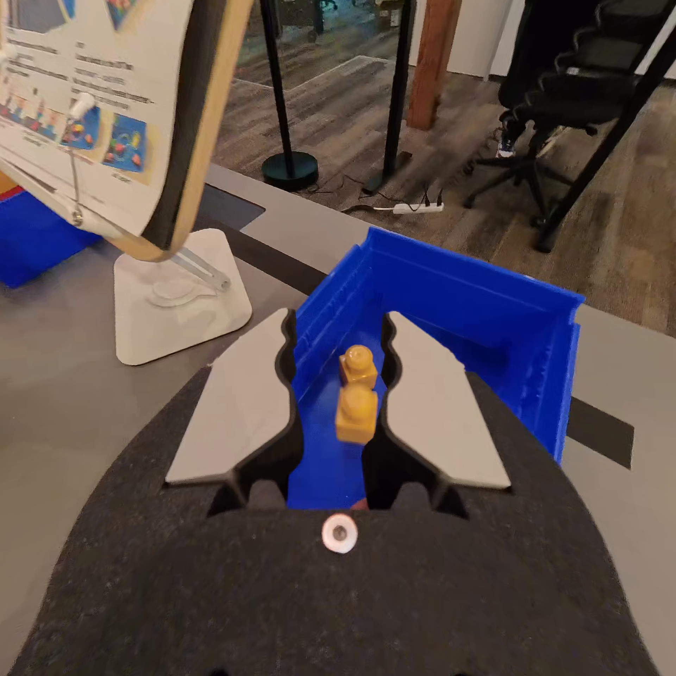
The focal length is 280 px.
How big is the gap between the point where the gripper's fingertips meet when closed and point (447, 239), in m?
1.617

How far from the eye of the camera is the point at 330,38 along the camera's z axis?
3.823 meters

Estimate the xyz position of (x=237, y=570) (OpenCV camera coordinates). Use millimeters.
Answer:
(-16, 37, 45)

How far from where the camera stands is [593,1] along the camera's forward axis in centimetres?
116.0

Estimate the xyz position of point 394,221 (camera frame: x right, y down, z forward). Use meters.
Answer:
(0.330, -0.673, 1.645)

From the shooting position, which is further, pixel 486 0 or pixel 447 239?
pixel 486 0

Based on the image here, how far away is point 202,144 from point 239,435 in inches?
7.47

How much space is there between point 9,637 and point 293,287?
398 mm

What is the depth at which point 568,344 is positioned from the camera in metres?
0.228

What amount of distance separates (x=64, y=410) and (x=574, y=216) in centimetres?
225.6

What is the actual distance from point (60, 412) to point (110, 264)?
23.9cm

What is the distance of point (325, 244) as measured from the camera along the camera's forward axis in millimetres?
454

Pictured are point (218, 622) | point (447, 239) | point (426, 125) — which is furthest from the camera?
point (426, 125)

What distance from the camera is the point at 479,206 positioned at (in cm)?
170.2

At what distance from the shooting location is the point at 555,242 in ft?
4.796

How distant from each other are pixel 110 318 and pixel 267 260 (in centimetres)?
22.4

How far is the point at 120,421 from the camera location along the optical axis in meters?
0.303

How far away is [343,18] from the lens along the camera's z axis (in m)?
4.211

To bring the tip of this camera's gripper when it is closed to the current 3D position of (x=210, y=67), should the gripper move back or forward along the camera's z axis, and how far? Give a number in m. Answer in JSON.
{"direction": "forward", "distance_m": 0.021}

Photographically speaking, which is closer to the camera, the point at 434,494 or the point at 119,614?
the point at 119,614

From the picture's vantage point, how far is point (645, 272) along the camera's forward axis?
138.1cm

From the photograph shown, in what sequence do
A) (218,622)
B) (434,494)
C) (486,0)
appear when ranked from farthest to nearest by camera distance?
(486,0) > (434,494) > (218,622)

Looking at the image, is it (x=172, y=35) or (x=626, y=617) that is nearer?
(x=626, y=617)

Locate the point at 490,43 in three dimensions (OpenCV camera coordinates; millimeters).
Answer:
(1436, -2765, 2662)

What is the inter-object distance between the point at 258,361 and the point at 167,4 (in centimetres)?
22.8

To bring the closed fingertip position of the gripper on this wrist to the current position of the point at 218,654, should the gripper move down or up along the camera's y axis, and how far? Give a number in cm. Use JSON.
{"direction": "down", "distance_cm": 5.2}

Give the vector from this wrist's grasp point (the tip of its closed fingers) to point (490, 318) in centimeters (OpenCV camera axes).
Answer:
(16.6, -1.1, 16.7)
